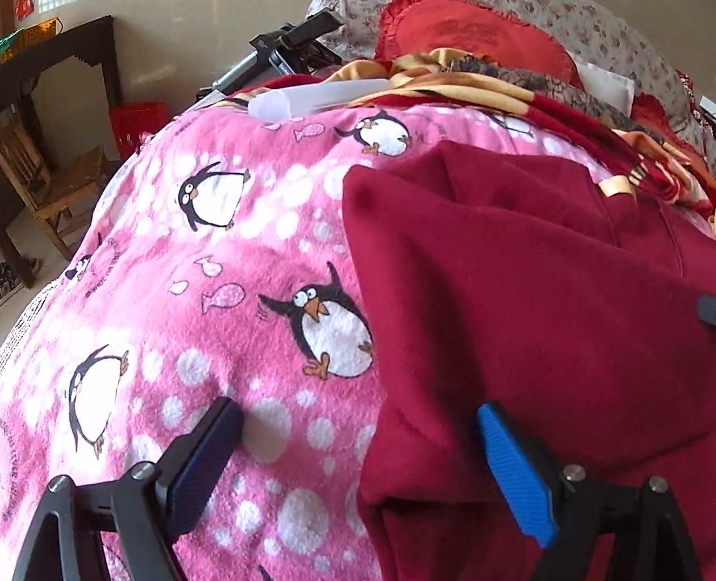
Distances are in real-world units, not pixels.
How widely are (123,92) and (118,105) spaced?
6.7 centimetres

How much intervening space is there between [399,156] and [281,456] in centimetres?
17.0

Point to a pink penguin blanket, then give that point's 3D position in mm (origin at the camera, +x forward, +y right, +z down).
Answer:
(198, 289), at (135, -71, -1)

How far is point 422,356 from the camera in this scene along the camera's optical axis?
0.362ft

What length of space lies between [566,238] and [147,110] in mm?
1392

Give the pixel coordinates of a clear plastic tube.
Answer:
(316, 97)

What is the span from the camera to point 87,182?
731mm

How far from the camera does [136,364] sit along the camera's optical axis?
109 mm

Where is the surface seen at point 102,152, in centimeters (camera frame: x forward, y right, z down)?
(84.1, -89.8, -51.0)

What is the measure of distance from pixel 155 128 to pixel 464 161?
1324mm

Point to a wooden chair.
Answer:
[47, 181]

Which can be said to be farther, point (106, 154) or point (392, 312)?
point (106, 154)

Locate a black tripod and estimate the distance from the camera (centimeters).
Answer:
(284, 49), 35.8 centimeters

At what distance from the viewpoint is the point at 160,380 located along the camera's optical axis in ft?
0.349

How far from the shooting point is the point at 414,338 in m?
0.114

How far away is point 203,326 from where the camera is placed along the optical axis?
4.84 inches

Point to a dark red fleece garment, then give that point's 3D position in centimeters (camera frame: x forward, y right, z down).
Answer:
(533, 311), at (12.6, 7.4, 0.8)

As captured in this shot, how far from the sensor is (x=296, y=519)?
9.3 cm

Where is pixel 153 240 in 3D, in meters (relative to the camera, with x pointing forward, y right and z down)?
(0.182, -0.130, -0.034)

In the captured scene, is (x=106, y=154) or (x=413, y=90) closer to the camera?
(x=413, y=90)

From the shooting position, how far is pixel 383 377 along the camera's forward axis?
0.117 m

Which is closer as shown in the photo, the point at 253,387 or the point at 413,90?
the point at 253,387
